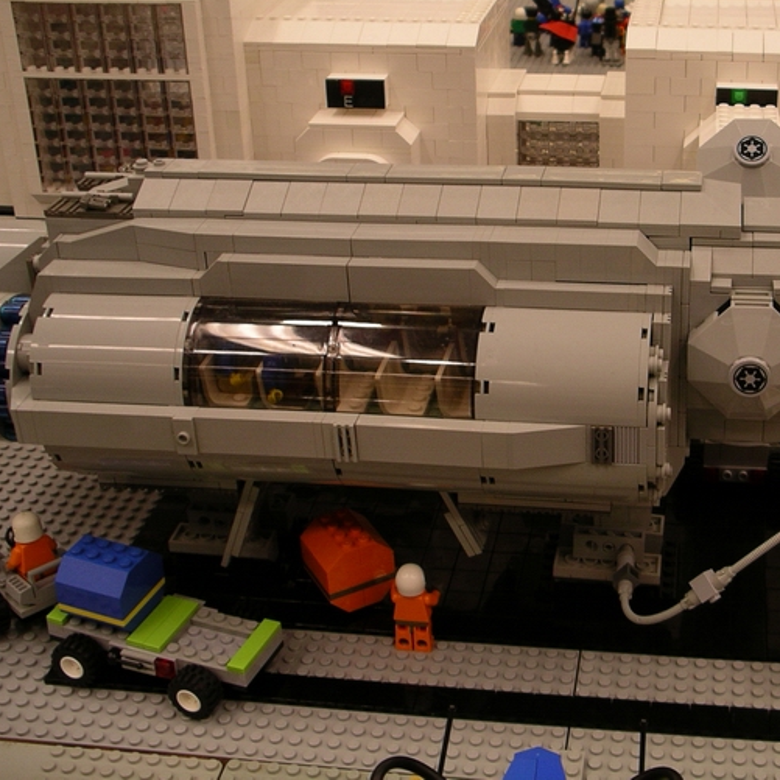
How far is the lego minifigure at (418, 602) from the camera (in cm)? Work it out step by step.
Edges: (416, 564), (409, 651)
Physical size ~ 3.7 cm
Apparent size = sqrt((416 - 409)**2 + (651 - 564)**2) = 87 px
Focal length ~ 1330 px
Distance from the camera = focal length * physical size / apparent size = 1330 * 3.7 / 87 = 56.6 cm
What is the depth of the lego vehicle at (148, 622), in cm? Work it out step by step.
Edges: (55, 580), (283, 641)
Physical size ~ 9.8 cm
Apparent size = sqrt((283 - 55)**2 + (641 - 580)**2) = 236 px
Distance from the camera = focal length * physical size / apparent size = 1330 * 9.8 / 236 = 55.2 cm
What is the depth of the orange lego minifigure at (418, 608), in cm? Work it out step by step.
Edges: (417, 564), (409, 651)
Physical size ~ 3.8 cm
Apparent size = sqrt((417 - 409)**2 + (651 - 564)**2) = 87 px
Distance from the camera = focal length * physical size / apparent size = 1330 * 3.8 / 87 = 58.1 cm
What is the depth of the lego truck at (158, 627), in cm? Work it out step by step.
Edges: (55, 579), (282, 642)
Physical size ~ 9.8 cm
Apparent size = sqrt((282 - 55)**2 + (642 - 579)**2) = 236 px
Distance from the camera = focal length * physical size / apparent size = 1330 * 9.8 / 236 = 55.2 cm
